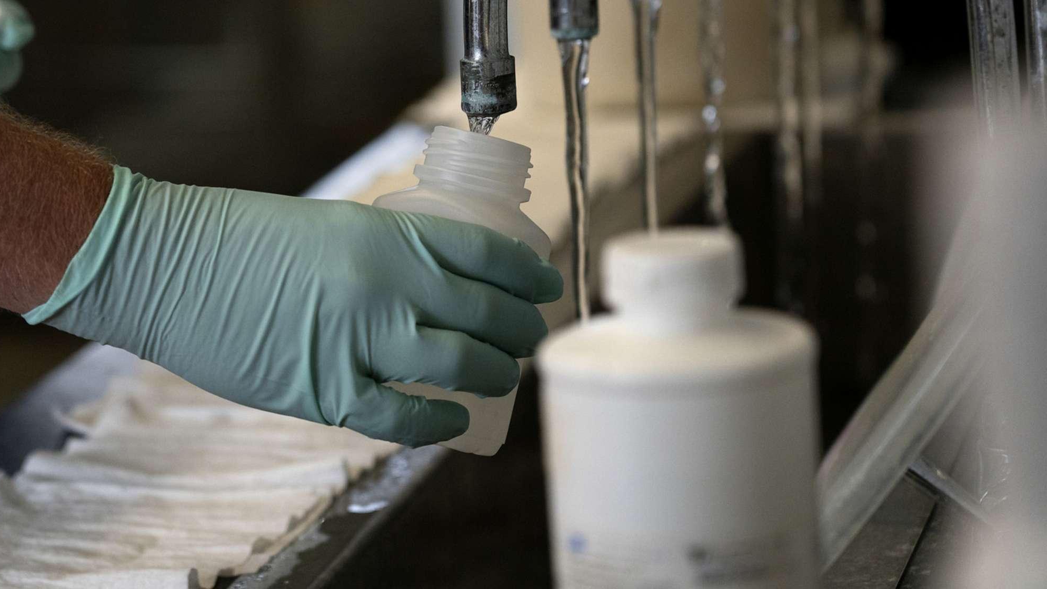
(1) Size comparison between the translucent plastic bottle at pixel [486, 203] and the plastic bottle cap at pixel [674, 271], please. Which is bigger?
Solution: The translucent plastic bottle is the larger one.
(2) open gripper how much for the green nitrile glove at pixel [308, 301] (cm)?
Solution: It's about 8.2cm across.
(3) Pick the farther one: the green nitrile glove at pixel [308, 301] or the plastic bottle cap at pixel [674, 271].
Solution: The more distant is the green nitrile glove.
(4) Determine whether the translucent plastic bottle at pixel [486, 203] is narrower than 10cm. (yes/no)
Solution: yes
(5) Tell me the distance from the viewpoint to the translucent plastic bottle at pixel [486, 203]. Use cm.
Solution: Approximately 82.6cm.
